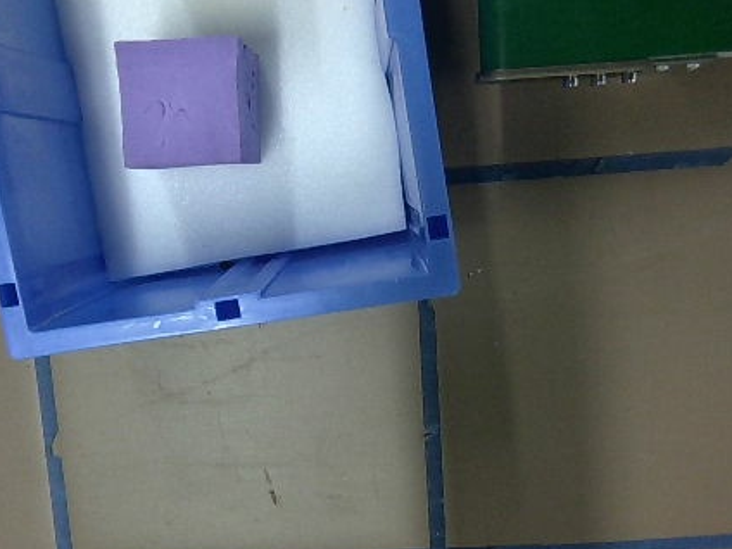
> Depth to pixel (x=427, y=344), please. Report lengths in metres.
0.493
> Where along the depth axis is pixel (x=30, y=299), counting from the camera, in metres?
0.359
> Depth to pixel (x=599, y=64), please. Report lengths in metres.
0.397
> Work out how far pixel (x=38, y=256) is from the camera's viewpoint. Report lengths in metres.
0.374
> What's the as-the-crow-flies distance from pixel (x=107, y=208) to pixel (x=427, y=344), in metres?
0.206
